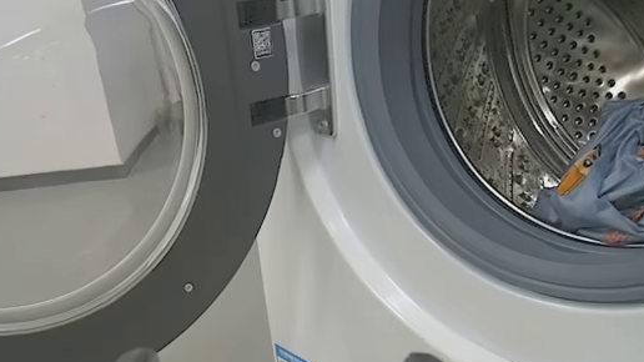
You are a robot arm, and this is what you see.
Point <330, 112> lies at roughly 52.7 cm from the camera.
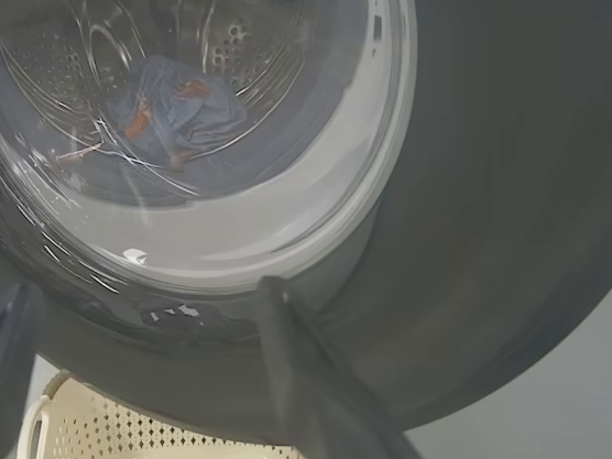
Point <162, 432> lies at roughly 58.3 cm from the camera.
